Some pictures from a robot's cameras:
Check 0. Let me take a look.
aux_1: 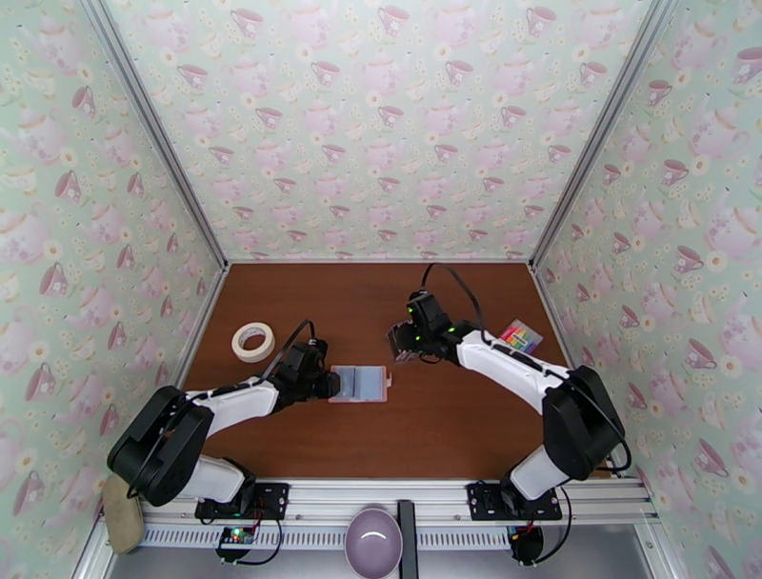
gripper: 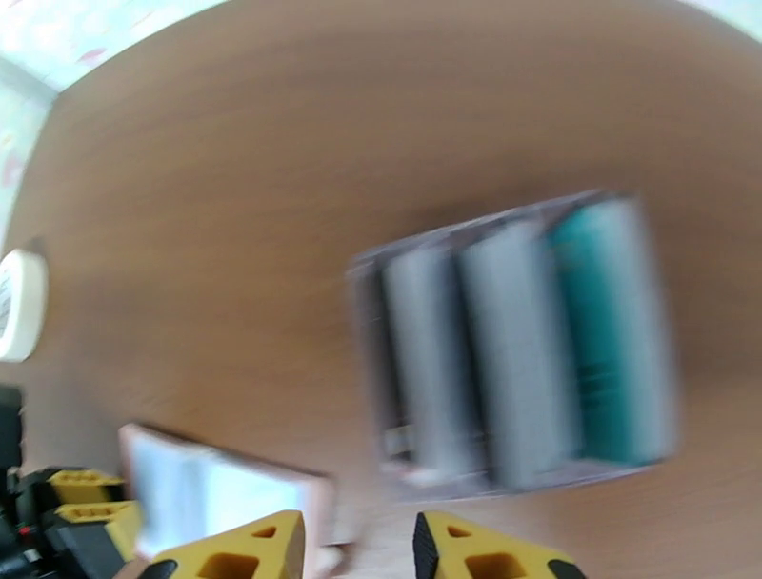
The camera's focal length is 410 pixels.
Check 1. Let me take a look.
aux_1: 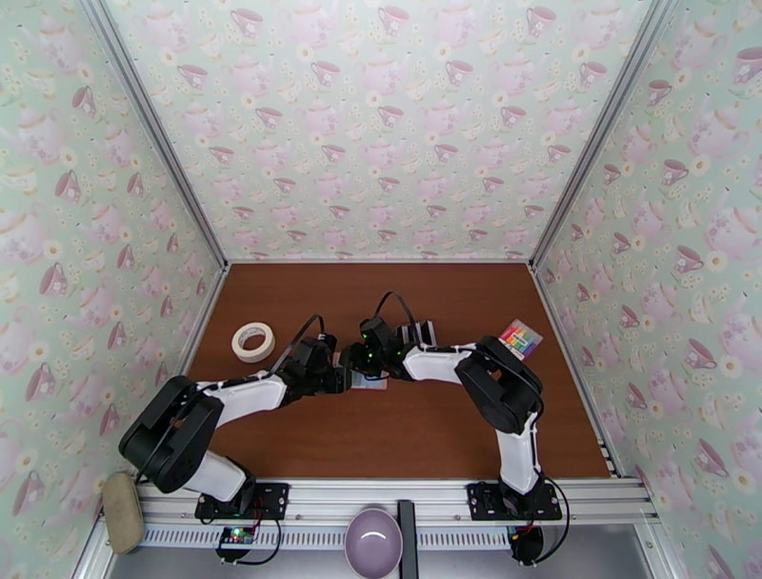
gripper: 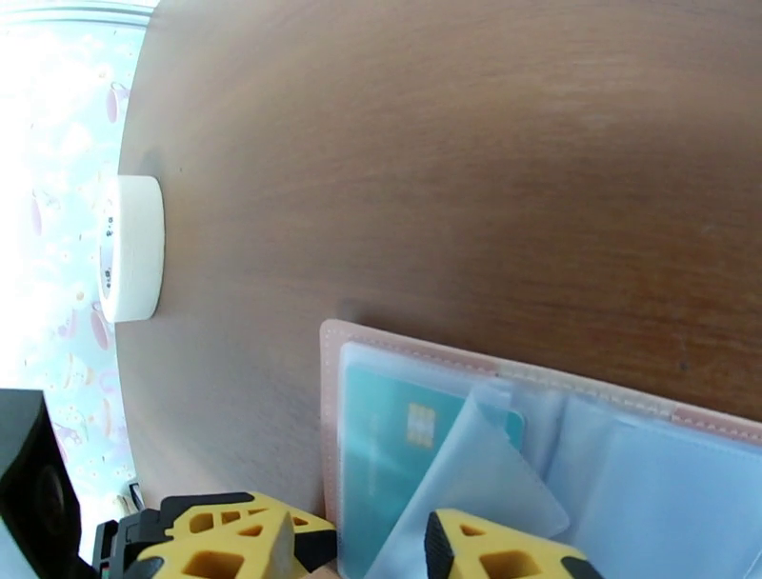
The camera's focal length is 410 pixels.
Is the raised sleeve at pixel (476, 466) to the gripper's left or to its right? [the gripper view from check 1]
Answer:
right
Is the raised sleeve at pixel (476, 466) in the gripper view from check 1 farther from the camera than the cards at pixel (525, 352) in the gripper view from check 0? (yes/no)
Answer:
no
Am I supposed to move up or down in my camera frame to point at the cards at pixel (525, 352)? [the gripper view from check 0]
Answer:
up
